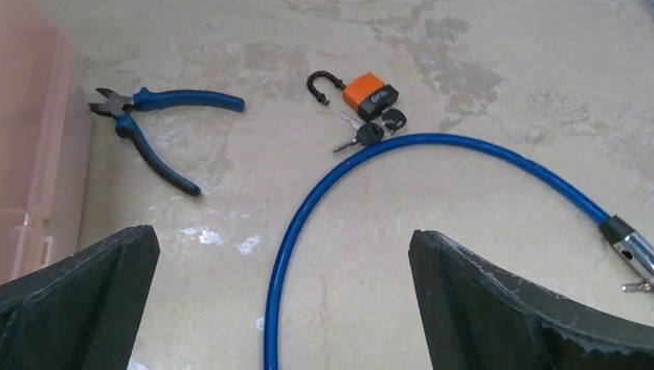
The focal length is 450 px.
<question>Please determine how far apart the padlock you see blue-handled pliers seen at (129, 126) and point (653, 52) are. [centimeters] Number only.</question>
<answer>63.2</answer>
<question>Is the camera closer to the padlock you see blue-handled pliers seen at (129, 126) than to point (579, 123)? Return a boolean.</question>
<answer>true</answer>
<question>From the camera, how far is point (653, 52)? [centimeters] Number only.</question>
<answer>57.8</answer>
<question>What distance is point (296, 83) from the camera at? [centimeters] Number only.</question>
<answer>49.0</answer>
